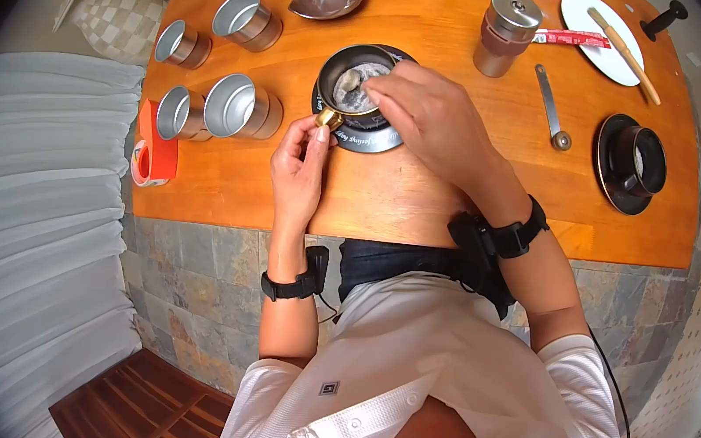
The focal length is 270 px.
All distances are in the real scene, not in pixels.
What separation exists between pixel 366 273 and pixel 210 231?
1.147 metres

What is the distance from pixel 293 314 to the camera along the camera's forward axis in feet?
1.089

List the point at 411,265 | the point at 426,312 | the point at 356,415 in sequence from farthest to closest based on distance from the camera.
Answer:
the point at 411,265
the point at 426,312
the point at 356,415

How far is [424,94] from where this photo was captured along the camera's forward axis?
17.9cm

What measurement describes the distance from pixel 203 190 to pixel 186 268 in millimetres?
1397

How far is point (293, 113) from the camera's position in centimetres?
34.3

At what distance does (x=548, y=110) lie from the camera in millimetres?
254

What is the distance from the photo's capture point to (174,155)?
40.9 cm

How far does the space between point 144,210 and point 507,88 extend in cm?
67.3

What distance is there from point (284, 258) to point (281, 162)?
113 millimetres

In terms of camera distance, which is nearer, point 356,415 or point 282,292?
point 356,415

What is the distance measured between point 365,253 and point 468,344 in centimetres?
33.5

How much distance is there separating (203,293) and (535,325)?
1.678m

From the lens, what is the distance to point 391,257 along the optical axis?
523 mm

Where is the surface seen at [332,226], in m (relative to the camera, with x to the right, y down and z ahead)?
(-0.024, 0.010, 0.350)

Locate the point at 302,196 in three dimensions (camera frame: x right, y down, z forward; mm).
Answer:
(-52, -24, 288)

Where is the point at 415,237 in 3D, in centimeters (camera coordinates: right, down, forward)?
(8.0, 2.2, 32.1)

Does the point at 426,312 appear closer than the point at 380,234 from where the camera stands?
Yes

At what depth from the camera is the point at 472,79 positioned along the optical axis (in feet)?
0.922

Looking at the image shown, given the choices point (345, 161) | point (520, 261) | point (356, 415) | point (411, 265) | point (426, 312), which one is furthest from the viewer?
point (411, 265)

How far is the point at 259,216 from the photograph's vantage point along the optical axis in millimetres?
375

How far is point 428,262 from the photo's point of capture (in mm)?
494

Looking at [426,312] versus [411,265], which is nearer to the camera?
[426,312]
